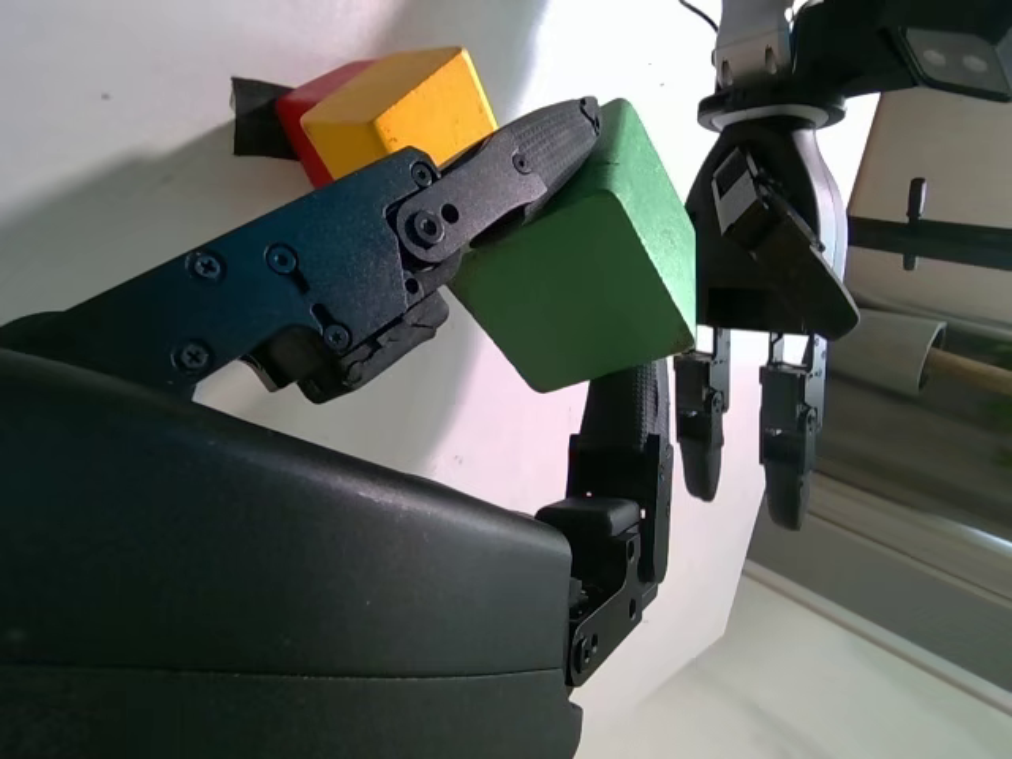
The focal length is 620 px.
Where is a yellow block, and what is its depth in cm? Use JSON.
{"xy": [419, 98], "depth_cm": 19.4}
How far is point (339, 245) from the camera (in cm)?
8.1
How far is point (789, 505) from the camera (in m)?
0.327
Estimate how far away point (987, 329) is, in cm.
157.0
